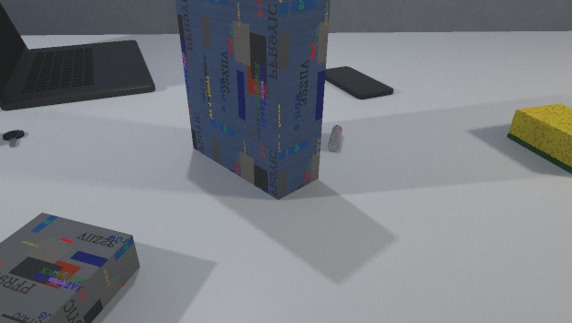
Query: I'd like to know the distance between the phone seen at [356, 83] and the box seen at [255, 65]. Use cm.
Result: 38.0 centimeters
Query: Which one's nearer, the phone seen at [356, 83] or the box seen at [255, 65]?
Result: The box
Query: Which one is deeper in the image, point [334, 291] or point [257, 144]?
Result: Point [257, 144]
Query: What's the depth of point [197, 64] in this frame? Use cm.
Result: 44.8 centimeters
